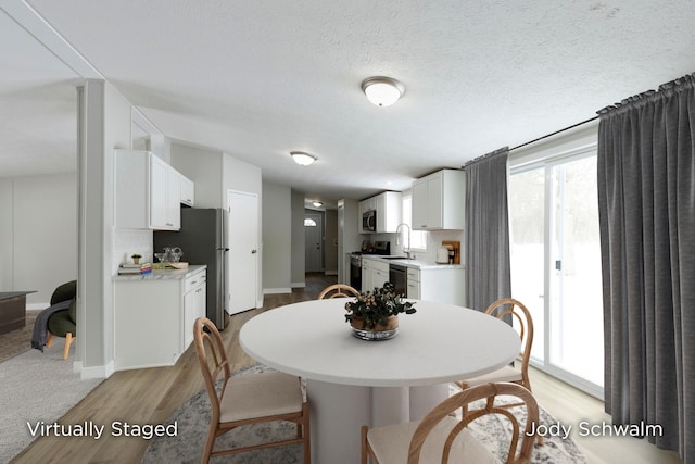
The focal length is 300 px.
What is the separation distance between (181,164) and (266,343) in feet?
13.2

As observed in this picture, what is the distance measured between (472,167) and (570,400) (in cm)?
254

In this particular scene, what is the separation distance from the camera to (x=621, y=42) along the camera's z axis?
1.50 meters

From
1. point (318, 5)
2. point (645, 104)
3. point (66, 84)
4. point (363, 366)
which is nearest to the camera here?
point (363, 366)

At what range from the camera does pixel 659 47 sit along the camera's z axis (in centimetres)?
151

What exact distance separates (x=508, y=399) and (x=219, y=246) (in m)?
3.60

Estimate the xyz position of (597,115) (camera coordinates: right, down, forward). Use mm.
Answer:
(1877, -871, 2273)

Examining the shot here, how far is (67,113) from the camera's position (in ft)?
9.89

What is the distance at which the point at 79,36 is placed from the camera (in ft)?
6.26

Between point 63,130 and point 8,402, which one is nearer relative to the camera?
point 8,402

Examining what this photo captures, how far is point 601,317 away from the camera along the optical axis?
2.54 metres

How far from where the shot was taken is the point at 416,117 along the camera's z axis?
2629 mm

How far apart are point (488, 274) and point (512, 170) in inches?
47.6

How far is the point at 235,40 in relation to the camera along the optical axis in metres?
1.80

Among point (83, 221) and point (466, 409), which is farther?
point (83, 221)

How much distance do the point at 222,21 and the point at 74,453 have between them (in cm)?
257

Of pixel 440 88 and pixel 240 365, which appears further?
pixel 240 365

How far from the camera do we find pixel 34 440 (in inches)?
72.1

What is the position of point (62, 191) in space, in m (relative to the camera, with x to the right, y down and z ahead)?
(-4.60, -0.65, 4.89)

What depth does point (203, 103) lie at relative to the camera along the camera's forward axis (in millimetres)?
2830

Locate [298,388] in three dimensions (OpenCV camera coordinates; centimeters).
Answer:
(-26, 83, 160)

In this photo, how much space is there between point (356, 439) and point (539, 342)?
2.63m

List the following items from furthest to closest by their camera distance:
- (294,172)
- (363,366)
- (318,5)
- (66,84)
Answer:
(294,172), (66,84), (318,5), (363,366)
